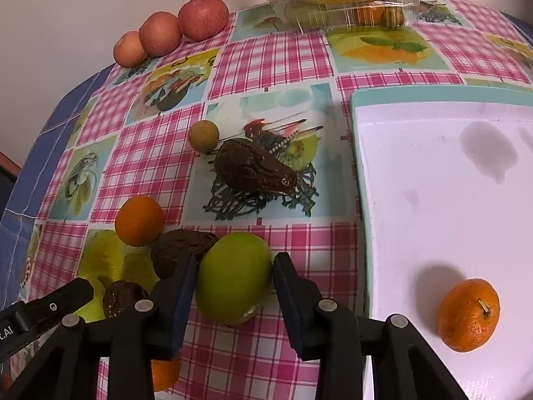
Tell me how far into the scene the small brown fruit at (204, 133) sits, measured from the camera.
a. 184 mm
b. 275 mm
a
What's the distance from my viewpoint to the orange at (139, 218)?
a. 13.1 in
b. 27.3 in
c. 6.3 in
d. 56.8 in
c
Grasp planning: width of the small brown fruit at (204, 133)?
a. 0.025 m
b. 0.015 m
a
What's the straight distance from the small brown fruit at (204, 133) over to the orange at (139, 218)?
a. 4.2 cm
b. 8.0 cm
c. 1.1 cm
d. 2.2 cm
b
